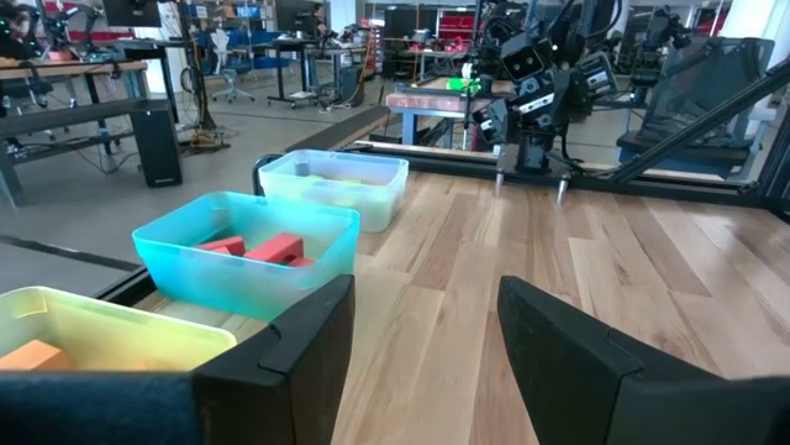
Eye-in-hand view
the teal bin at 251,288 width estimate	19.5 centimeters
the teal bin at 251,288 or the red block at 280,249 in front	The teal bin
